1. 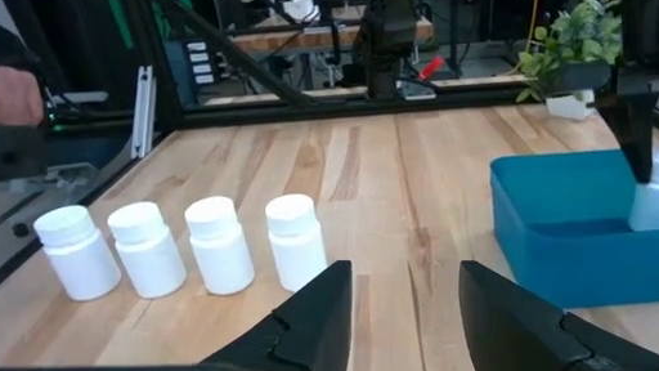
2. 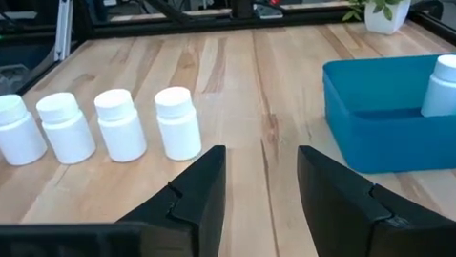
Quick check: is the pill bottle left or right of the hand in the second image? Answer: Left.
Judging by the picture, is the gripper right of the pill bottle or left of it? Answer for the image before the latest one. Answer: Right.
